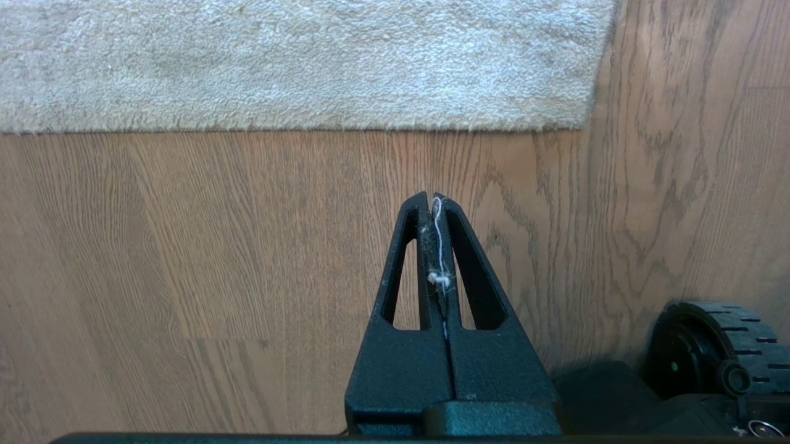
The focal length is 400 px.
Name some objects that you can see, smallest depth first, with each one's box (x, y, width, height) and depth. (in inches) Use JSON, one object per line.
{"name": "beige rug", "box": [0, 0, 617, 132], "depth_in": 16.0}
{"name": "black rubber wheel", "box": [643, 302, 147, 96], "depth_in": 17.0}

